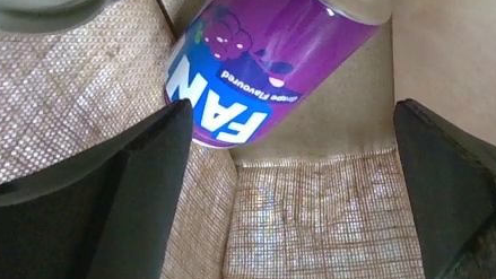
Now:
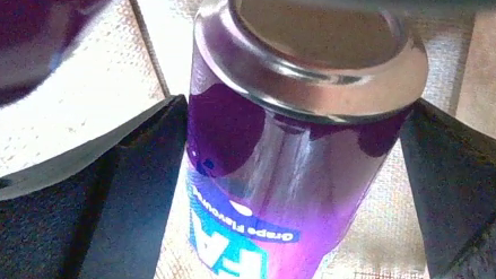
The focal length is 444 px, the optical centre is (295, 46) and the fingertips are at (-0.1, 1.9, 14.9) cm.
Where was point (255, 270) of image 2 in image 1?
[254, 127]
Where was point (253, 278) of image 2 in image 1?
[248, 133]
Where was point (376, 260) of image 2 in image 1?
[359, 140]
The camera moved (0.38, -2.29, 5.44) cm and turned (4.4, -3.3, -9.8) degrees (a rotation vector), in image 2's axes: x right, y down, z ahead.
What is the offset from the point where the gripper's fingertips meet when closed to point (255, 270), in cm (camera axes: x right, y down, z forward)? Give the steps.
In image 1: (254, 127)
Lens distortion: small
Without the rotation = (254, 127) rotated by (-4.4, 3.3, 9.8) degrees = (263, 156)
Shift in y = 156 - 270 = -114 px
Pixels from centre = 156 - 46 = 110 px
Depth = (focal length × move down - pixels from centre × move ahead) / shift = (444 × (-2.29) - 110 × 5.44) / (-114) = (-1016.76 - 598.4) / (-114) = -1615.16 / (-114) = 14.2 cm
Right of the camera = (x - centre x) × depth / focal length = (255 - 295) × 14.2 / 444 = -1.3 cm
Down from the camera = (y - centre y) × depth / focal length = (270 - 46) × 14.2 / 444 = 7.2 cm
From the fingertips = (right, down, depth) - fingertips = (-1.3, 7.2, 14.2) - (-0.1, 1.9, 14.9) = (-1.2, 5.3, -0.7) cm
Between the fingers? no
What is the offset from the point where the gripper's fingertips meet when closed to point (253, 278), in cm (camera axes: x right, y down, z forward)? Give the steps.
In image 1: (248, 133)
Lens distortion: small
Without the rotation = (248, 133) rotated by (-4.4, 3.3, 9.8) degrees = (256, 161)
Shift in y = 161 - 278 = -117 px
Pixels from centre = 161 - 46 = 115 px
Depth = (focal length × move down - pixels from centre × move ahead) / shift = (444 × (-2.29) - 115 × 5.44) / (-117) = (-1016.76 - 625.6) / (-117) = -1642.36 / (-117) = 14.0 cm
Right of the camera = (x - centre x) × depth / focal length = (253 - 295) × 14.0 / 444 = -1.3 cm
Down from the camera = (y - centre y) × depth / focal length = (278 - 46) × 14.0 / 444 = 7.3 cm
From the fingertips = (right, down, depth) - fingertips = (-1.3, 7.3, 14.0) - (-0.1, 1.9, 14.9) = (-1.2, 5.4, -0.9) cm
Between the fingers? no
